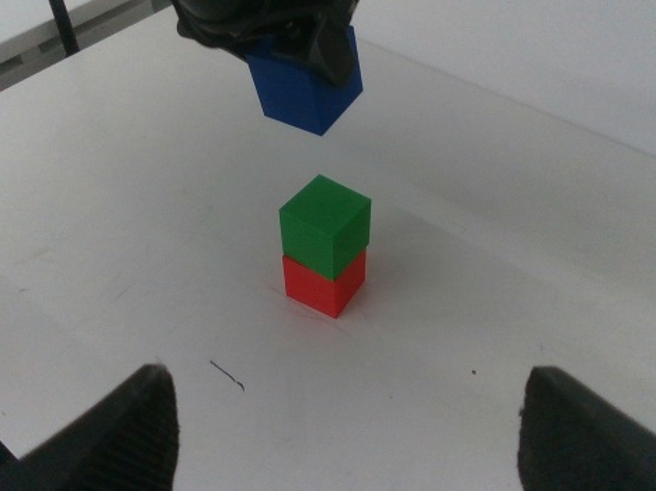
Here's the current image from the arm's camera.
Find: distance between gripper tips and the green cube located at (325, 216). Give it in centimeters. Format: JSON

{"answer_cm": 34.5}

